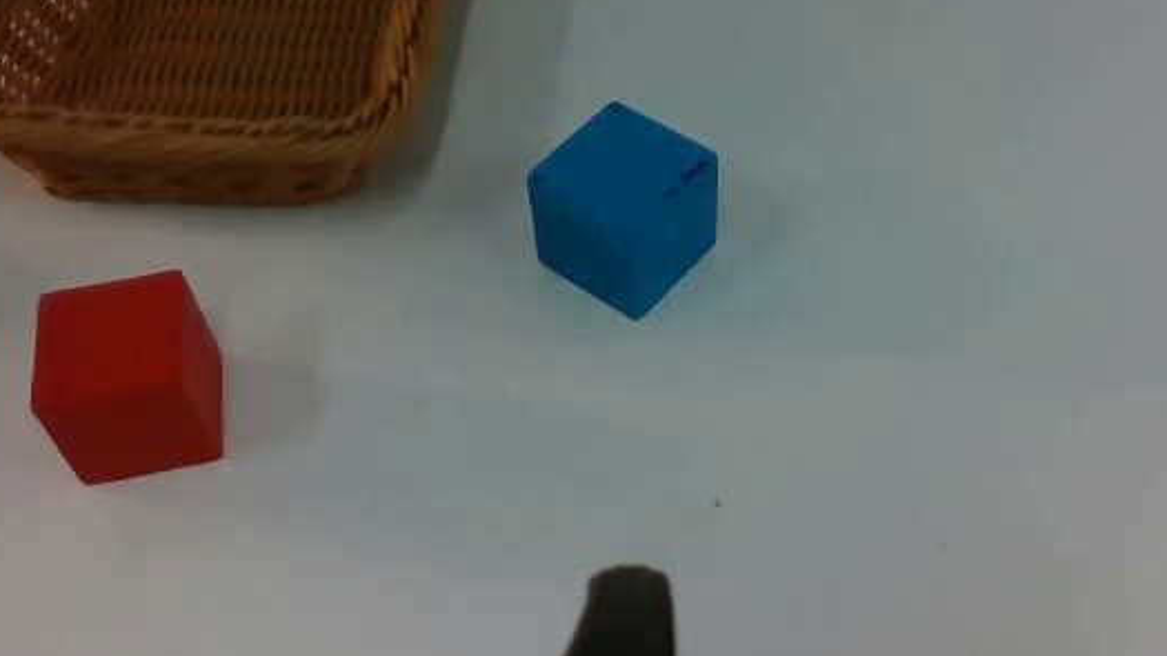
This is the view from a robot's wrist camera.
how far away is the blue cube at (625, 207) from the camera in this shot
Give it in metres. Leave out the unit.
0.467

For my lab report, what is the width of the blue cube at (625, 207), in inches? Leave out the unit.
2.8

